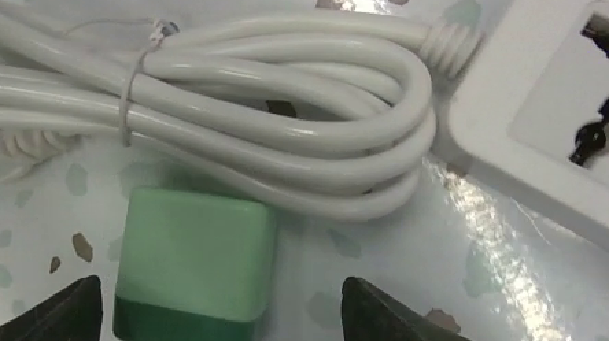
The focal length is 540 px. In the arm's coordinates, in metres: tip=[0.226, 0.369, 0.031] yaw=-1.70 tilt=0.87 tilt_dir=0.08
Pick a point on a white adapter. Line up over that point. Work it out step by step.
White adapter: at (550, 108)
Going straight down, the gripper lands at: (219, 290)
Offset right in the image ≈ 0.079 m
Offset up in the image ≈ 0.046 m
Image right, in the arm's axes = (cos(yaw), sin(yaw)) = (cos(-1.70), sin(-1.70)) = (-0.129, -0.992)
Image up, in the arm's axes = (-sin(yaw), cos(yaw)) = (0.992, -0.129)
Move = offset right × image right + offset up × image up = 0.079 × (-0.129, -0.992) + 0.046 × (0.992, -0.129) = (0.035, -0.084) m
Goal = tip + move = (0.226, 0.369) + (0.035, -0.084) = (0.261, 0.285) m
Distance to move = √(0.035² + (-0.084)²) = 0.091 m
Already lined up (within 0.02 m)? 0.091 ≥ 0.02, so no
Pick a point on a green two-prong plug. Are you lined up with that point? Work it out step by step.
Green two-prong plug: at (194, 278)
Going straight down, the gripper lands at: (219, 290)
Offset right in the image ≈ -0.006 m
Offset up in the image ≈ 0.004 m
Image right, in the arm's axes = (cos(yaw), sin(yaw)) = (cos(-1.70), sin(-1.70)) = (-0.129, -0.992)
Image up, in the arm's axes = (-sin(yaw), cos(yaw)) = (0.992, -0.129)
Move = offset right × image right + offset up × image up = -0.006 × (-0.129, -0.992) + 0.004 × (0.992, -0.129) = (0.005, 0.005) m
Goal = tip + move = (0.226, 0.369) + (0.005, 0.005) = (0.231, 0.374) m
Distance to move = √(0.005² + 0.005²) = 0.007 m
Lined up (within 0.02 m)? 0.007 < 0.02, so yes
